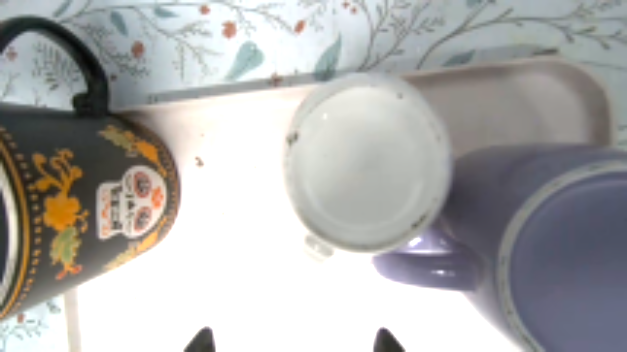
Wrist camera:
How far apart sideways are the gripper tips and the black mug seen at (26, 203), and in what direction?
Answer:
Close to 10.9 cm to the left.
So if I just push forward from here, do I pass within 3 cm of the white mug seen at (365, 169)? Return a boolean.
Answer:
False
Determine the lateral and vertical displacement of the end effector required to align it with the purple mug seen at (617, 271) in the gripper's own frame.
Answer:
Slide 10.7 cm to the right and 1.8 cm up.
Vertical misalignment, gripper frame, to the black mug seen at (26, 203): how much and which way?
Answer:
Should be 2.4 cm up.
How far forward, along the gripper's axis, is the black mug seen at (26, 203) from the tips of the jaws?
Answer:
I'd say 4.3 cm.
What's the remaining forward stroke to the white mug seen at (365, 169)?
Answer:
About 2.5 cm.
